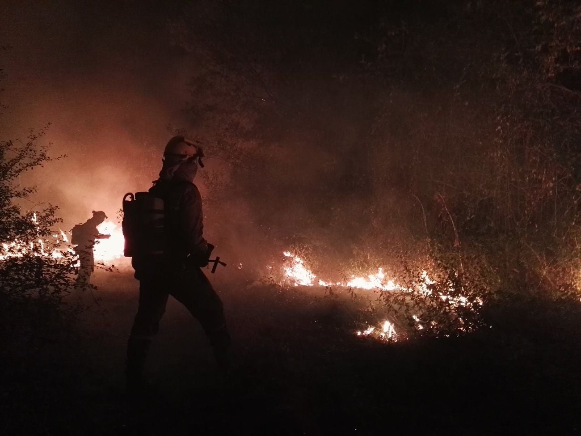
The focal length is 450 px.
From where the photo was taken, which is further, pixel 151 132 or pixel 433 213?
pixel 151 132

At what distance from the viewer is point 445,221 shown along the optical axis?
723 cm

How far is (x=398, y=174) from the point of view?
312 inches

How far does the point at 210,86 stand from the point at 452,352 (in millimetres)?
8183

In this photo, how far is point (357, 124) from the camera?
855 cm

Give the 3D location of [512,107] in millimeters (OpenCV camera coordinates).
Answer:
(3198, -1588, 6445)

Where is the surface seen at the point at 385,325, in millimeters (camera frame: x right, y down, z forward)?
(1297, 1458, 6090)

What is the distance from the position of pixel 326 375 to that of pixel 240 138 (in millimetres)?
7049

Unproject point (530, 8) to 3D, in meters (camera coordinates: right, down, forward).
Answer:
(3.28, -2.86, 6.11)

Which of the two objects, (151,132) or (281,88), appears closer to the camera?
(281,88)

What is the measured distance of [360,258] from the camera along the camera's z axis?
8.63 metres

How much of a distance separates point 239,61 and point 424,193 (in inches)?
201

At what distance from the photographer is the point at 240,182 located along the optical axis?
10758 millimetres

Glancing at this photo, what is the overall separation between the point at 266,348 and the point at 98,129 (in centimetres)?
1423

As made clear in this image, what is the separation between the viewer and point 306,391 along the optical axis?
13.5ft

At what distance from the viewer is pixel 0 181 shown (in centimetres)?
502

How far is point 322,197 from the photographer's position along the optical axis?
30.8 ft

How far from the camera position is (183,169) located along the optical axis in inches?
168

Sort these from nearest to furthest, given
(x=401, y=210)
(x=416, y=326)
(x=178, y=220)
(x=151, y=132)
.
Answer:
(x=178, y=220)
(x=416, y=326)
(x=401, y=210)
(x=151, y=132)

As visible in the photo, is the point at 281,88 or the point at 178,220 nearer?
the point at 178,220

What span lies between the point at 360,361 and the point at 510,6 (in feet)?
17.4

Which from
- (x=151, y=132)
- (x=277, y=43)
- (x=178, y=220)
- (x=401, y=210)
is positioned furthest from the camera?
(x=151, y=132)

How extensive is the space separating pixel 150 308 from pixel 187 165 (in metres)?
1.38
